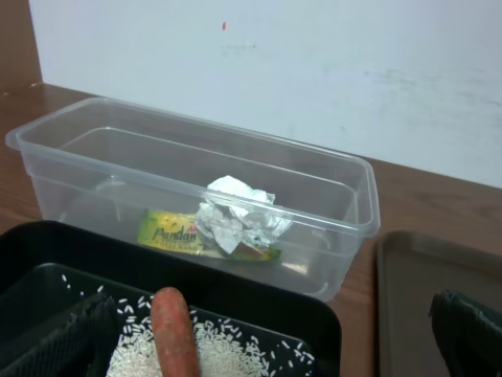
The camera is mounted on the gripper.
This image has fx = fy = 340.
In which direction and by how much should the end effector translate sideways to align with the shallow black tray located at [2, 292]? Answer: My estimate is 21.5 centimetres left.
Please estimate how far the shallow black tray located at [2, 292] lies ahead of the gripper tips along its pointing axis. Answer: Roughly 13.3 centimetres ahead of the tips.
